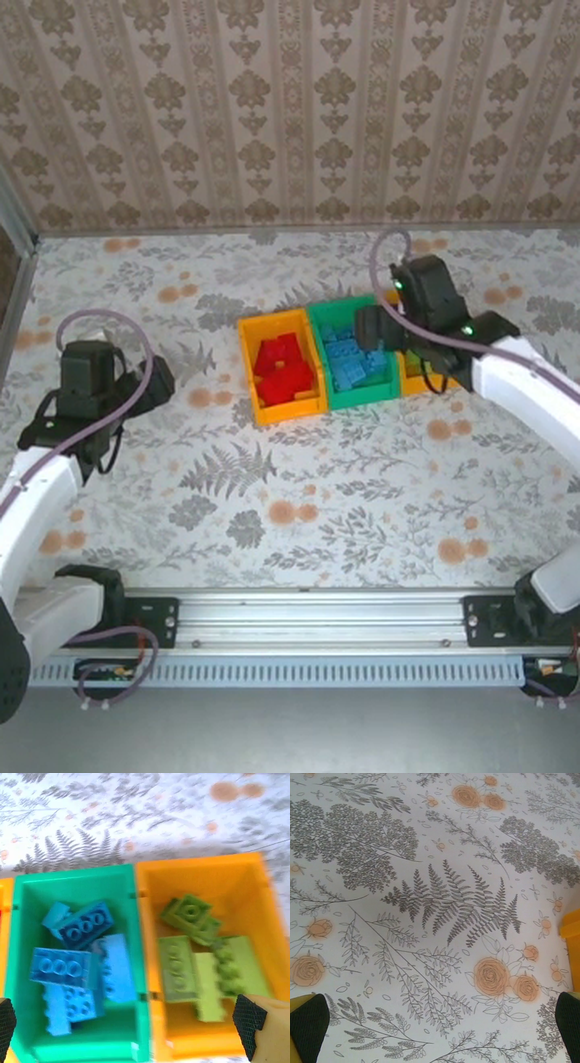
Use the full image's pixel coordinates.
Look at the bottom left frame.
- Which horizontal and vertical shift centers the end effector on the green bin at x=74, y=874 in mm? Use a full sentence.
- Move 46 mm to the left and 12 mm up to align with the green bin at x=74, y=874.
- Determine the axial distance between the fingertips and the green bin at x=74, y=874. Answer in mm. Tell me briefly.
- 158 mm from the fingertips.
